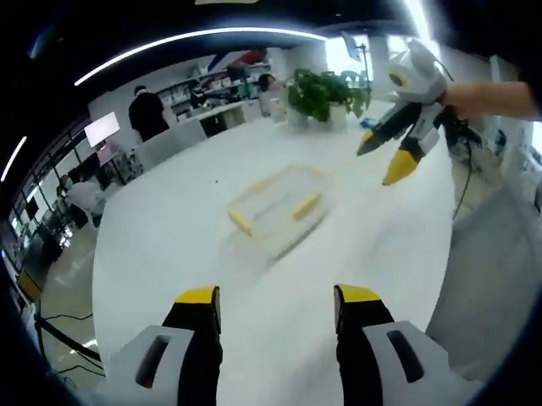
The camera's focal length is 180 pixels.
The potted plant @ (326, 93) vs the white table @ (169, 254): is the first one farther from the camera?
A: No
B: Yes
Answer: B
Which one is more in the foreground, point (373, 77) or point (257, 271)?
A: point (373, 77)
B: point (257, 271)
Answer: B
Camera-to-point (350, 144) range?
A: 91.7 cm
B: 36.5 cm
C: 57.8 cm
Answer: C
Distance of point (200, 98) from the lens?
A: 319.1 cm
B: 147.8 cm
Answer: A
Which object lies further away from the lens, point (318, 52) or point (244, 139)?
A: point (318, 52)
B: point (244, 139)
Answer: A
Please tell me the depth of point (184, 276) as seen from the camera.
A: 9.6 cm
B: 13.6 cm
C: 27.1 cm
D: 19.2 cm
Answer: C
